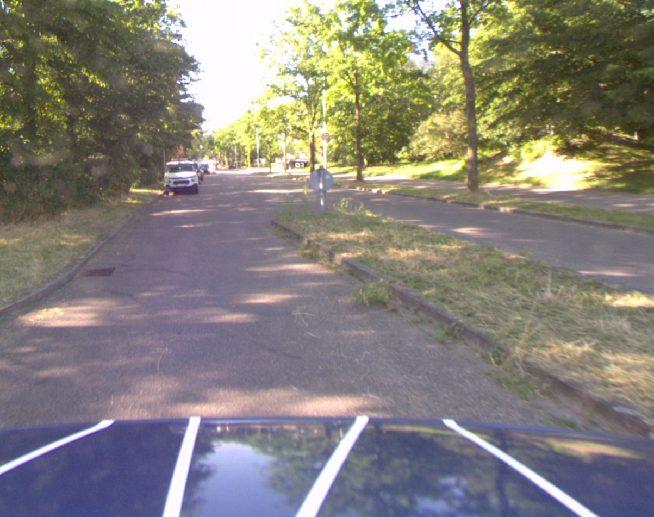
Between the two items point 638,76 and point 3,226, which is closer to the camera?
point 3,226

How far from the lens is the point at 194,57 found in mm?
24098

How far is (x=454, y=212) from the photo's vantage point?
16.6 meters

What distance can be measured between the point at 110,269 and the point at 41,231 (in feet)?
13.4

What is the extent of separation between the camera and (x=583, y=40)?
18267 millimetres

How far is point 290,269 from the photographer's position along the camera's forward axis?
774 centimetres

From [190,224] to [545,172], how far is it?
18.9m

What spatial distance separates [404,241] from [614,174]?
1778 centimetres

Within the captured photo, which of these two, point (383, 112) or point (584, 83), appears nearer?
point (584, 83)

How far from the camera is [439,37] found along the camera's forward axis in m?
17.7

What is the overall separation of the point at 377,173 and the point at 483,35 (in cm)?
1962

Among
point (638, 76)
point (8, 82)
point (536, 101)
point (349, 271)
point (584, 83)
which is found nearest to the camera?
point (349, 271)

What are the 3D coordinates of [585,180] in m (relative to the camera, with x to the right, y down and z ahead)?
(10.19, -3.50, 23.94)

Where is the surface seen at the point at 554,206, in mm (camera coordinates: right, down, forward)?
(6410, -1709, 17031)

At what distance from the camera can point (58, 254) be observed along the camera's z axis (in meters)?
8.22

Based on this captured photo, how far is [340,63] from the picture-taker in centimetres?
2913

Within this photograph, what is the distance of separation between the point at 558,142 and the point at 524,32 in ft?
30.0

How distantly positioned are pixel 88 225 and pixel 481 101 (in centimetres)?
1752

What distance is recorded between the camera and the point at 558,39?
18.8m

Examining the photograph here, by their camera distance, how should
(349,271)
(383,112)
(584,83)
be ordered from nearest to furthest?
(349,271) → (584,83) → (383,112)

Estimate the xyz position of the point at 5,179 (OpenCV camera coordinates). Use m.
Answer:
(-7.15, -1.62, 9.58)

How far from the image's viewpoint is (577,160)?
25.9 meters
